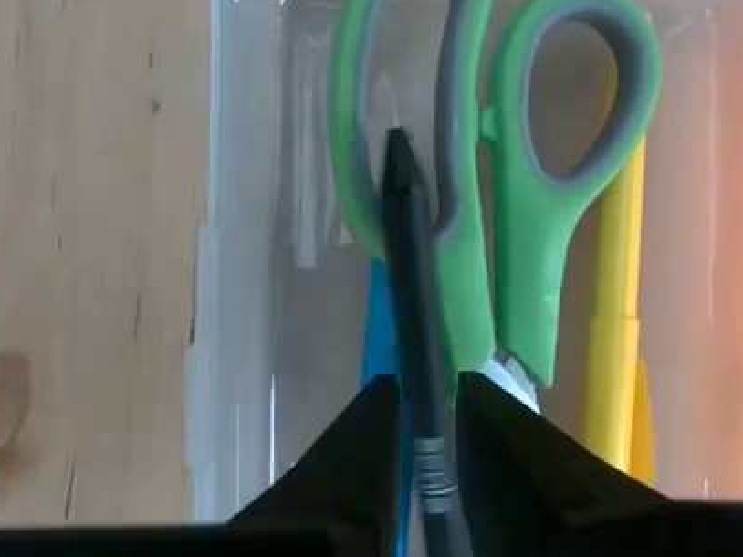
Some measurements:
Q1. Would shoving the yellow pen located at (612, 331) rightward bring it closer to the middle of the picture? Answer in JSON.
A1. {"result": "no"}

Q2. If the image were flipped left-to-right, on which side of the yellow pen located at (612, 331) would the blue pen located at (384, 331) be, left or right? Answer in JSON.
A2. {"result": "right"}

